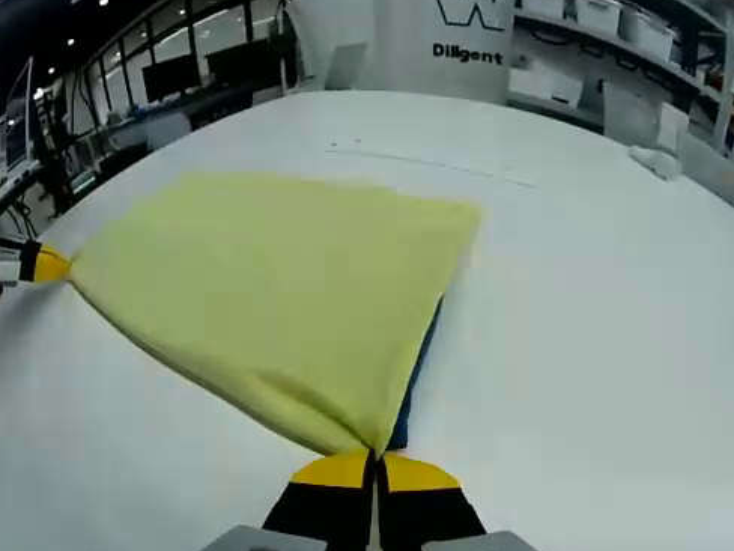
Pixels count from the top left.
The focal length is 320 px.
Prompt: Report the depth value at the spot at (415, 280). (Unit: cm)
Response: I'd estimate 18.7 centimetres.

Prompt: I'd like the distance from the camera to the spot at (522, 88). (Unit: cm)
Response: Approximately 146.5 centimetres.

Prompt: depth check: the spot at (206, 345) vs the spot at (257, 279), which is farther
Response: That's the spot at (257, 279).

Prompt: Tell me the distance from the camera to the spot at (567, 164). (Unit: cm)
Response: The depth is 39.2 centimetres.

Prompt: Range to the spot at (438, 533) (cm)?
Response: It's 5.6 centimetres away.

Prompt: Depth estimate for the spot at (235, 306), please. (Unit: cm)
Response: Roughly 17.5 centimetres.

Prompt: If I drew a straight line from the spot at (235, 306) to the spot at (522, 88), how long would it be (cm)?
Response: My estimate is 197.9 centimetres.

